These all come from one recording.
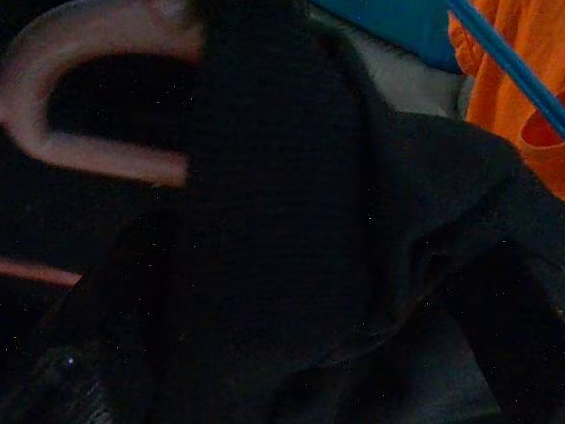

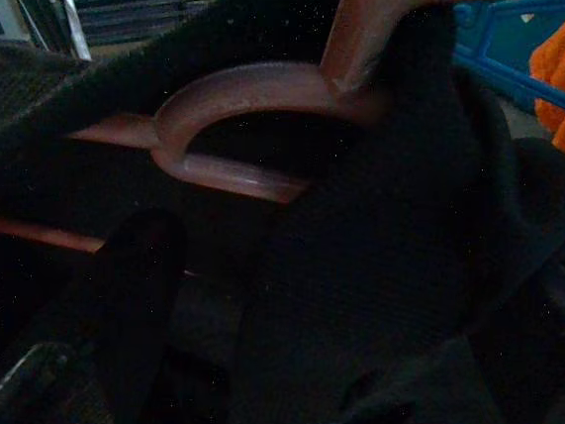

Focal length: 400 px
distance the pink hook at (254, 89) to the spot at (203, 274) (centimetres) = 5.2
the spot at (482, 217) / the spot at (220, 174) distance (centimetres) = 4.7
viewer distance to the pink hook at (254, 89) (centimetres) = 6.8
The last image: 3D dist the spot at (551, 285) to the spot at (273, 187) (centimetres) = 4.8
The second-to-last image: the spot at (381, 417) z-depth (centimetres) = 11.1
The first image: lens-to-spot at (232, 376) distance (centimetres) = 7.5
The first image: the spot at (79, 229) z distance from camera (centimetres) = 10.7
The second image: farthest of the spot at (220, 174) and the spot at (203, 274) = spot at (203, 274)
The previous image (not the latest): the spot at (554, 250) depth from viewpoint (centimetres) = 9.1
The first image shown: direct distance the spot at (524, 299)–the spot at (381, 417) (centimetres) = 6.1
